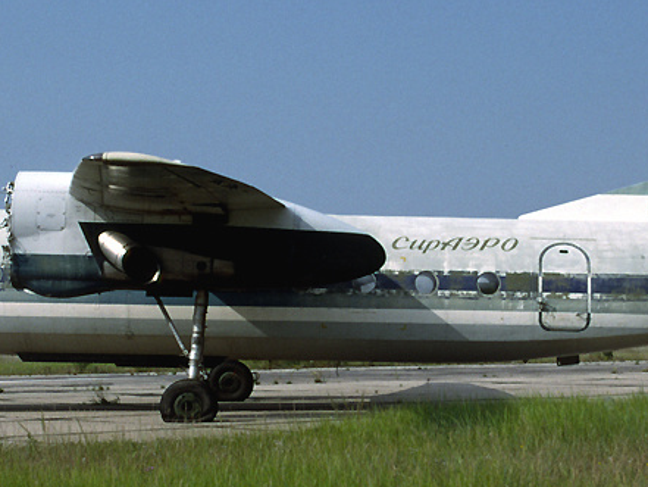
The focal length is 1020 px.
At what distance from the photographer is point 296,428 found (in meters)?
11.6

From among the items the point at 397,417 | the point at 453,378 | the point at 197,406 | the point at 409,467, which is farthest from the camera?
the point at 453,378

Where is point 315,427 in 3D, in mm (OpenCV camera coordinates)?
(-98, 2064, 11475)

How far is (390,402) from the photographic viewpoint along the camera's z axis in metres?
17.3

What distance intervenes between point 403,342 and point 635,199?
476 centimetres

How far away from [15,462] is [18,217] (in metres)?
6.91

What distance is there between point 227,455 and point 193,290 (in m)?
6.61

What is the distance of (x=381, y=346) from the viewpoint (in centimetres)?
1612

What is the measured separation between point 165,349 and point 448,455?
8400 mm

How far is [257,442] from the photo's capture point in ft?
33.1

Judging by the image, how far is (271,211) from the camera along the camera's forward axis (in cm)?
1490

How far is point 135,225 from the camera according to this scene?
14.9 m

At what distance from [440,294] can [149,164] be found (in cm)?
548

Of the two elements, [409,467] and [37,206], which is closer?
[409,467]

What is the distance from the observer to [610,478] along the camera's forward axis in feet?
24.6

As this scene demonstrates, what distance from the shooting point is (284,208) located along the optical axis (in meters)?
14.9

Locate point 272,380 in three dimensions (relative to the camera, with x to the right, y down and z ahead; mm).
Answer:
(-1320, 3523, 26327)

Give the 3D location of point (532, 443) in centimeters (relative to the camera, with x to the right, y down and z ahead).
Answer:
(197, 189, 962)

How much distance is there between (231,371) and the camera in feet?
58.7

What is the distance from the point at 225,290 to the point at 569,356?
6.12 m

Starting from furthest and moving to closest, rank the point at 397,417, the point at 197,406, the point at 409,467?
the point at 197,406 → the point at 397,417 → the point at 409,467

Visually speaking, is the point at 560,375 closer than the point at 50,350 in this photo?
No

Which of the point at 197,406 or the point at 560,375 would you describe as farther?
the point at 560,375
